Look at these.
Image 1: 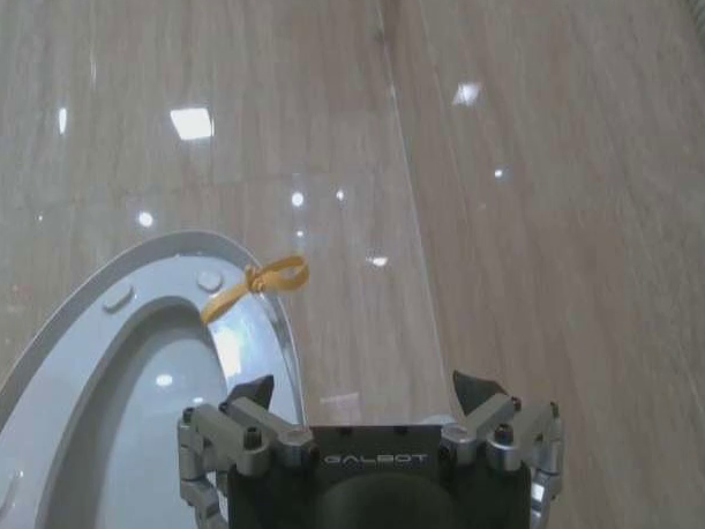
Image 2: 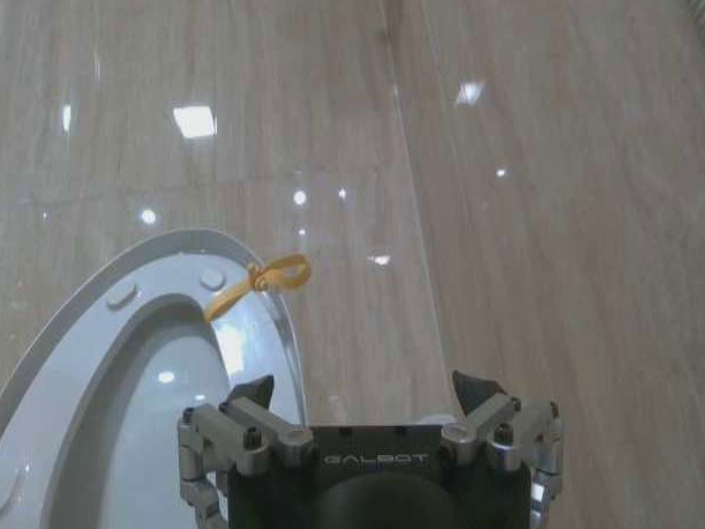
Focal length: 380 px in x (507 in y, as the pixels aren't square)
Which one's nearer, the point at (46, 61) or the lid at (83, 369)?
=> lid at (83, 369)
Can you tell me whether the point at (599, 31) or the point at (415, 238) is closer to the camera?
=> point at (599, 31)
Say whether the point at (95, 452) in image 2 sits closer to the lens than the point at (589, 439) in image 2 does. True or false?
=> False
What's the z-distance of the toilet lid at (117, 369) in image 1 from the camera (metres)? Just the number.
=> 0.511
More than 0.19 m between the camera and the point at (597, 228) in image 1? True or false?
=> True
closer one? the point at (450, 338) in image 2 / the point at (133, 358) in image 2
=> point at (133, 358) in image 2
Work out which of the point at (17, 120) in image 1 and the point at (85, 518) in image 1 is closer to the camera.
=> point at (85, 518) in image 1
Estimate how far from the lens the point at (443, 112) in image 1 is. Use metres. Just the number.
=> 0.618
